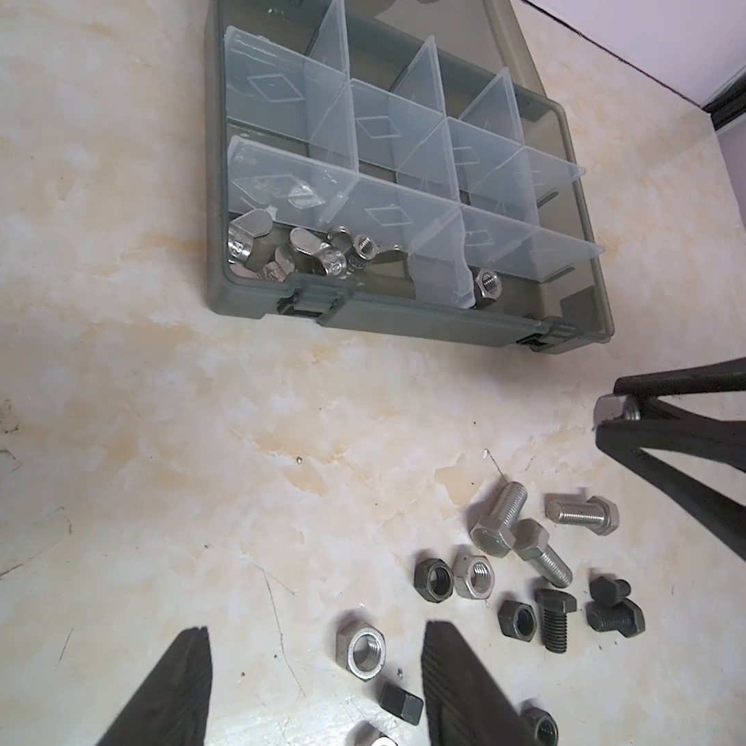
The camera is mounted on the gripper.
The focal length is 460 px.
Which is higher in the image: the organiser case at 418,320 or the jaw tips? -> In the image, the organiser case at 418,320 appears higher than the jaw tips.
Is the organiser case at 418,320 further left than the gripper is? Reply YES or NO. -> NO.
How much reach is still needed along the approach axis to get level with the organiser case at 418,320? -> 20 centimeters or so.
